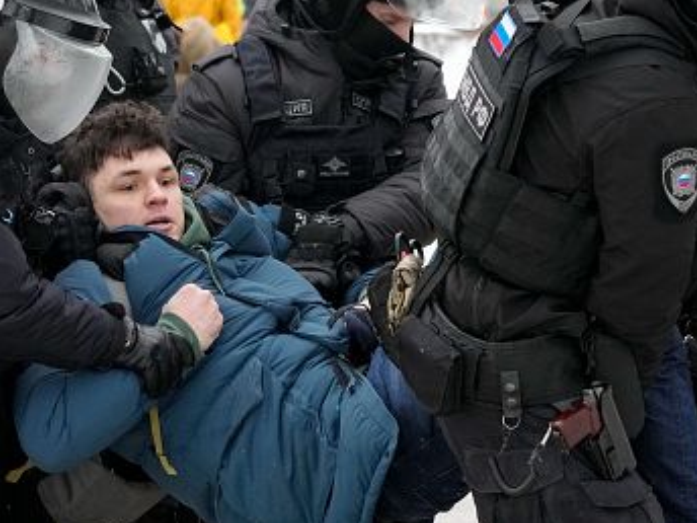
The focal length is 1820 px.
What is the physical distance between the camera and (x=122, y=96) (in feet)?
15.4

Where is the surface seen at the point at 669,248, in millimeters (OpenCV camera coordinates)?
(552, -23, 3129)

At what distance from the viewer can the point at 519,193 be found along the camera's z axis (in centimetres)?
317

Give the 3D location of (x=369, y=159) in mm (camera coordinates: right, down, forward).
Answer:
(54, -261, 4643)

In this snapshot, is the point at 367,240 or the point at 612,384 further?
the point at 367,240

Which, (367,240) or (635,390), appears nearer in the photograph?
(635,390)

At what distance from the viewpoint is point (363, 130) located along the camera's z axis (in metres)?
4.64

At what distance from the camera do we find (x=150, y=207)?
13.0ft

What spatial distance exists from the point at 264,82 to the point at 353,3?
0.30 metres

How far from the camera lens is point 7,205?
3.68m

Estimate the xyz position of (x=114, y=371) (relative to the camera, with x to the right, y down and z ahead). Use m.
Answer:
(-0.46, 0.22, 3.59)

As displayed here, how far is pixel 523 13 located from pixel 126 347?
102 centimetres

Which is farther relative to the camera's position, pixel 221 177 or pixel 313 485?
pixel 221 177

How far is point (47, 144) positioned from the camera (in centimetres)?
377

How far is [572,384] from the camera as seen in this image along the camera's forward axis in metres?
3.28

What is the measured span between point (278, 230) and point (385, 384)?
76 cm

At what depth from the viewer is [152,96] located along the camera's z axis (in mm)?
4853

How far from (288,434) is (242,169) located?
111cm

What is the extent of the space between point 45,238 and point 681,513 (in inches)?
56.9

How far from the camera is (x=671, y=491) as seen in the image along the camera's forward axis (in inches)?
148

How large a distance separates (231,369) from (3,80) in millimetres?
743
